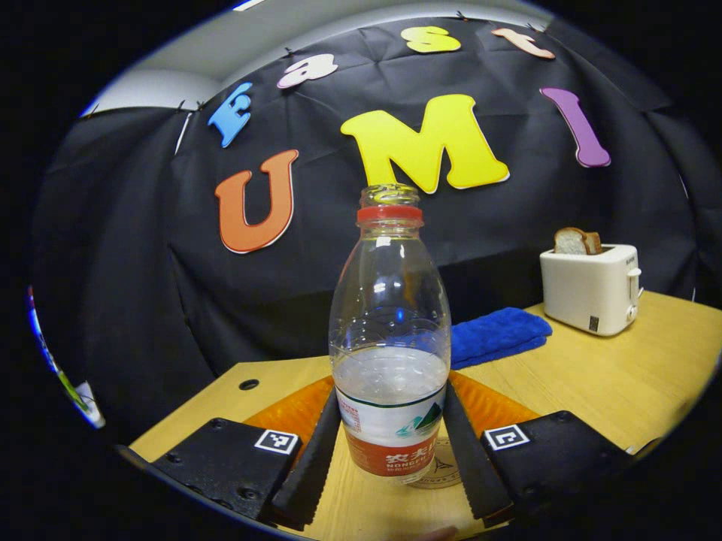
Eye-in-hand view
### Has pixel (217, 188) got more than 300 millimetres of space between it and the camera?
Yes.

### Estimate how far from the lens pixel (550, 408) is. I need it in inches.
6.3 inches.

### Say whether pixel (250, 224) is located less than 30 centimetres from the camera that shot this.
No.

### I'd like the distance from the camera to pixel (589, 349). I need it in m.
0.217 metres.

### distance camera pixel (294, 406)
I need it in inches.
3.8 inches.

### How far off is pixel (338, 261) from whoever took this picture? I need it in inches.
19.4 inches.

